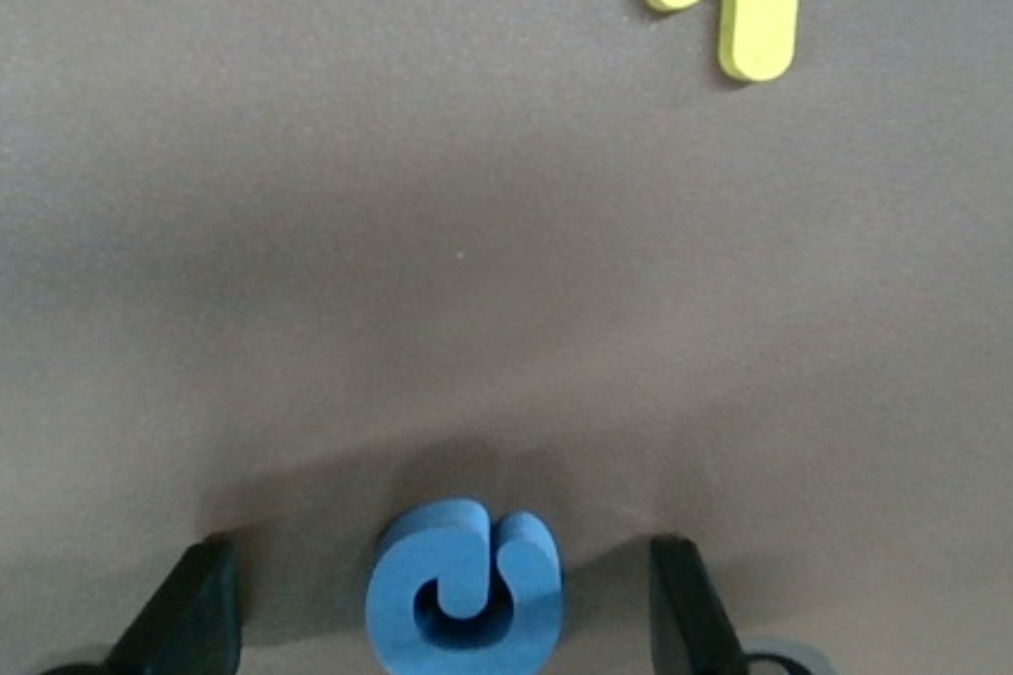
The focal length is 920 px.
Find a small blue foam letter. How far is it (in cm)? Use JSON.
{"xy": [462, 631], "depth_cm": 14.8}
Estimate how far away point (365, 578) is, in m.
0.151
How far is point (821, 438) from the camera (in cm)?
14.7
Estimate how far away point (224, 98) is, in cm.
13.4
